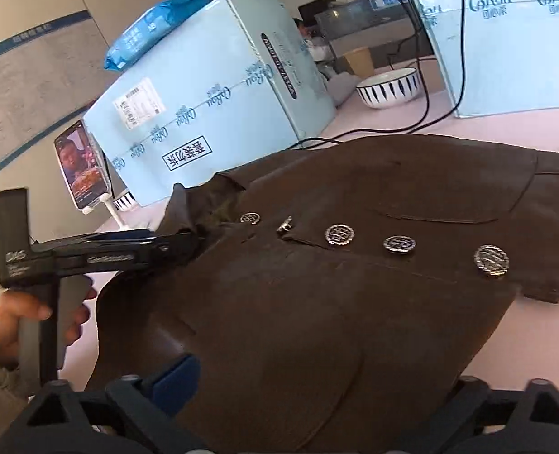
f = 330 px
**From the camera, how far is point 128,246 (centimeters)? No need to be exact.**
Around 25 cm.

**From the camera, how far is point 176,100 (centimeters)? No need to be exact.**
Around 56 cm.

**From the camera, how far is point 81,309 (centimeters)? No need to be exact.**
Around 26 cm.

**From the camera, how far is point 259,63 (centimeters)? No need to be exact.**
Around 46 cm.

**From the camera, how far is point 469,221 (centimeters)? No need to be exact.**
Around 19 cm.

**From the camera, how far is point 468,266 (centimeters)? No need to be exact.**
Around 15 cm.

